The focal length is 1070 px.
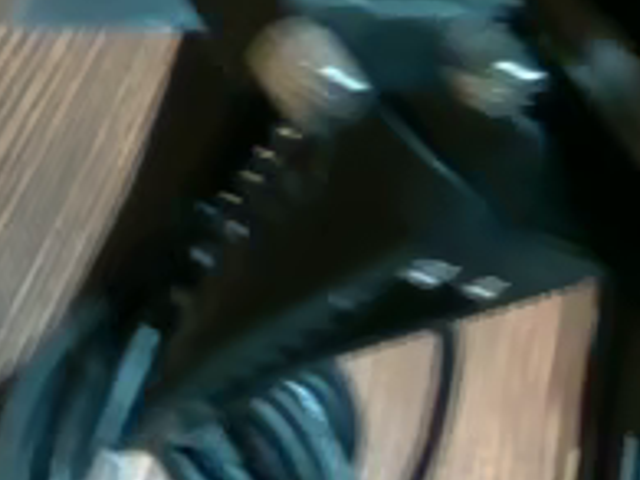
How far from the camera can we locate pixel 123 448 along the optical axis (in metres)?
0.17

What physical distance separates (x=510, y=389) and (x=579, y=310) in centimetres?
6.0

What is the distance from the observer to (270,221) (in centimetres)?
13.7

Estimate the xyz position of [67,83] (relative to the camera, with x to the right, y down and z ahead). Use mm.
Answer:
(-65, -40, 265)

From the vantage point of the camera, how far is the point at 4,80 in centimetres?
25.1

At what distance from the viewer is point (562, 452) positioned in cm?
41.2

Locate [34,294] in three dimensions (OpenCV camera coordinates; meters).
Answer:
(-0.068, 0.013, 0.248)

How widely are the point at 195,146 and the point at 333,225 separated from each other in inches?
1.08

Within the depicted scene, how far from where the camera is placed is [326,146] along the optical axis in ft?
0.42

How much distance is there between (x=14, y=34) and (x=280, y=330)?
15.0 centimetres

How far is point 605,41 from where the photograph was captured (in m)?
0.11

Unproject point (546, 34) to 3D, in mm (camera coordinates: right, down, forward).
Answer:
(23, -21, 114)

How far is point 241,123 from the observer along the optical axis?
144 millimetres

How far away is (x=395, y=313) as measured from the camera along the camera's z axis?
15.5 cm

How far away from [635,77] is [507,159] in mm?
15

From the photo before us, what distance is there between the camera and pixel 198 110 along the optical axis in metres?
0.15
